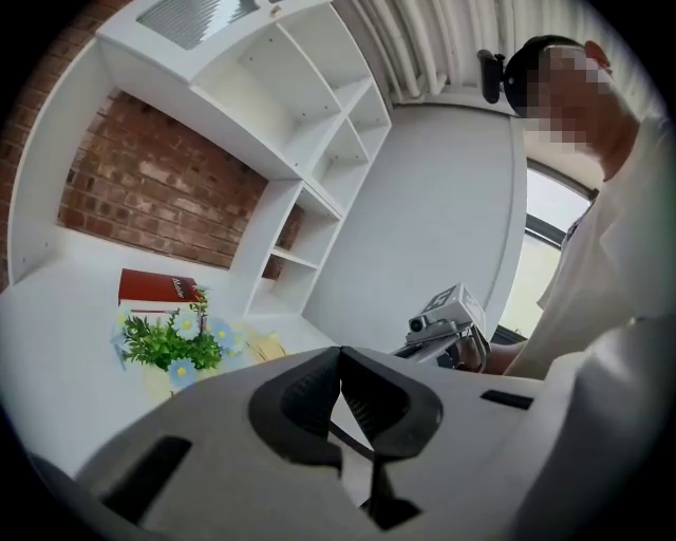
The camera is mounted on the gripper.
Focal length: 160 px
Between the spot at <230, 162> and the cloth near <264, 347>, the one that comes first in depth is the cloth near <264, 347>.
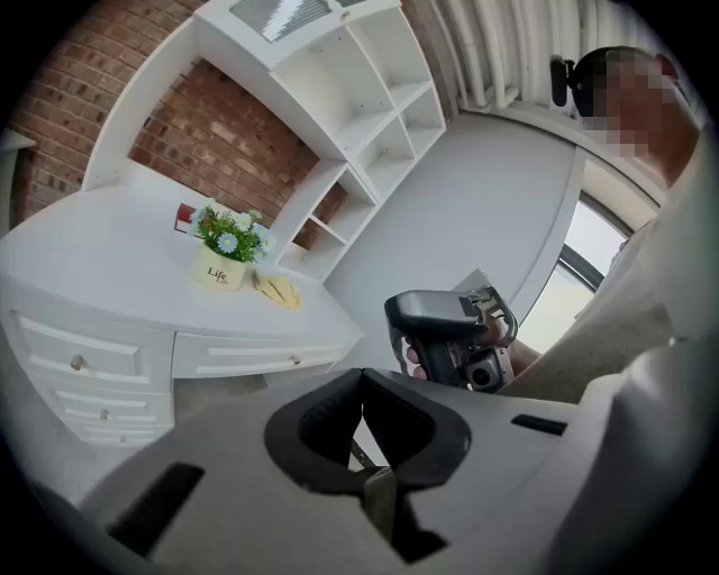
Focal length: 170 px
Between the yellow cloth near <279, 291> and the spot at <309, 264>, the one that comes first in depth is the yellow cloth near <279, 291>.
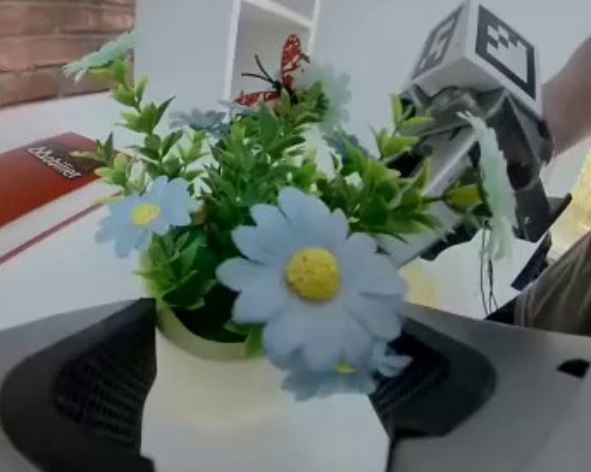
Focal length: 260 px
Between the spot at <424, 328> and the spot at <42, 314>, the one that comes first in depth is the spot at <424, 328>.
